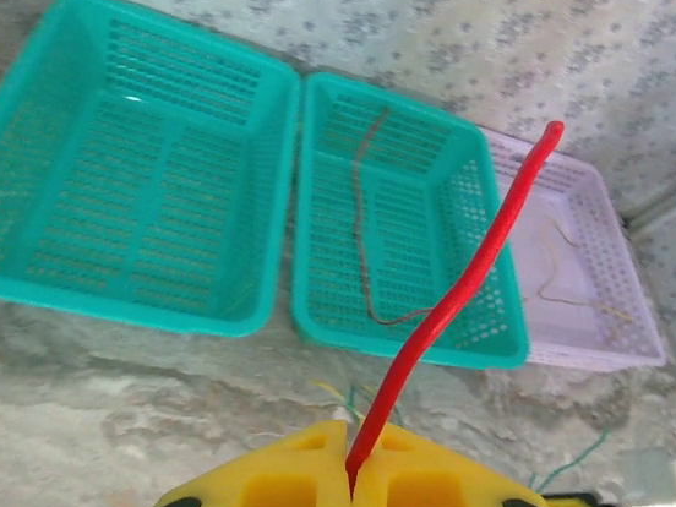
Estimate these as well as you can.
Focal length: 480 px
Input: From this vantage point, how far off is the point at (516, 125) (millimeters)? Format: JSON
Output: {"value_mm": 717}
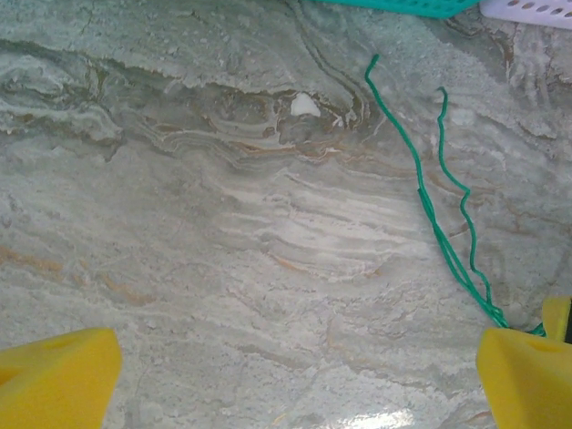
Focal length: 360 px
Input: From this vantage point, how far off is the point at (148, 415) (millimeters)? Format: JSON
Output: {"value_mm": 200}
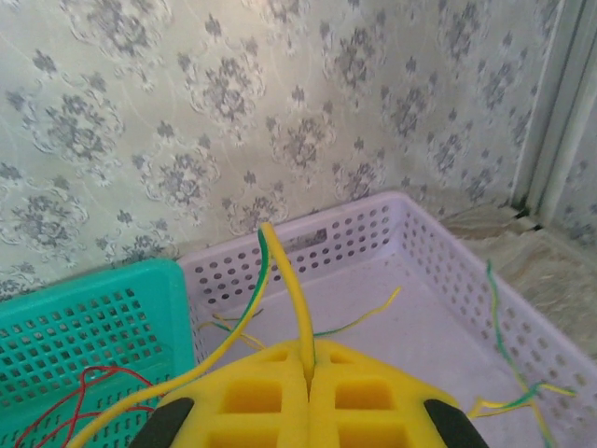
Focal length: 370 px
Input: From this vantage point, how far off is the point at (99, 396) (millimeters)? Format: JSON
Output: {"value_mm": 336}
